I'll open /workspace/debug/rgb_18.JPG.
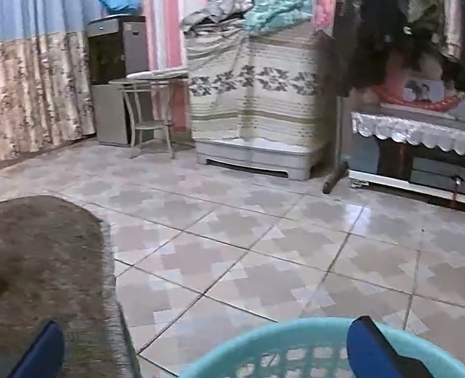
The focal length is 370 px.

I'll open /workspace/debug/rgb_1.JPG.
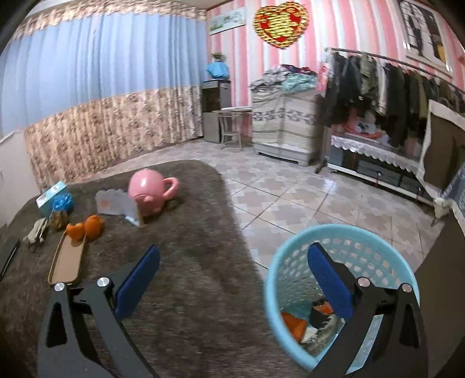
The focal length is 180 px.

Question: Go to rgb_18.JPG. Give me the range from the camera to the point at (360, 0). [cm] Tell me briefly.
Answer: About 146 centimetres.

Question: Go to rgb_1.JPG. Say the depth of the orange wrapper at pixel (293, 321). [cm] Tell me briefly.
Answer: It's about 28 centimetres away.

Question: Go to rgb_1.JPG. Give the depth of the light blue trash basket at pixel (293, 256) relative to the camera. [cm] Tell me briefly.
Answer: Approximately 26 centimetres.

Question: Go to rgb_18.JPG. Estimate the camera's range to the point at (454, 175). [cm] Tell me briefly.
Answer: Roughly 162 centimetres.

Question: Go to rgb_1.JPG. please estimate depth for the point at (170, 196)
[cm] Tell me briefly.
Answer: Looks like 31 centimetres.

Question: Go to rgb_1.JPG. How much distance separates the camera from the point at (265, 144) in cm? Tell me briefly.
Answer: That's 209 centimetres.

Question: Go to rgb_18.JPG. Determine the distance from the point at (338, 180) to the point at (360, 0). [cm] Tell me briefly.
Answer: Somewhere around 98 centimetres.

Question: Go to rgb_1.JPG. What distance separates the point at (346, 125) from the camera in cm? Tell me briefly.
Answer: About 172 centimetres.

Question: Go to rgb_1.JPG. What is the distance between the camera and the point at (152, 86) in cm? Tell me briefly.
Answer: Somewhere near 217 centimetres.

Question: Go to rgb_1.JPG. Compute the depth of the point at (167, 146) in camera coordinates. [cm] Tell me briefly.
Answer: Estimated at 275 centimetres.

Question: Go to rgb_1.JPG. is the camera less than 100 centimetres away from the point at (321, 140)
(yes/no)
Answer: No

